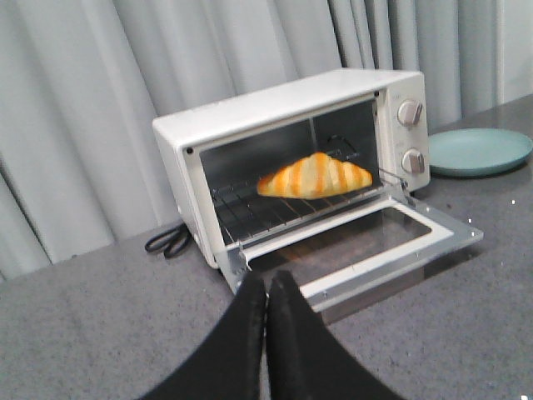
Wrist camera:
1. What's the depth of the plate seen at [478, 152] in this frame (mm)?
Approximately 763 mm
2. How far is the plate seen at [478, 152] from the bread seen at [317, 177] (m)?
Approximately 0.406 m
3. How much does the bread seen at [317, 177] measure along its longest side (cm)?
Approximately 14.1 cm
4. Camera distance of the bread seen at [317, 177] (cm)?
Approximately 52.4 cm
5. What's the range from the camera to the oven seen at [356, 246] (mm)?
Approximately 556 mm
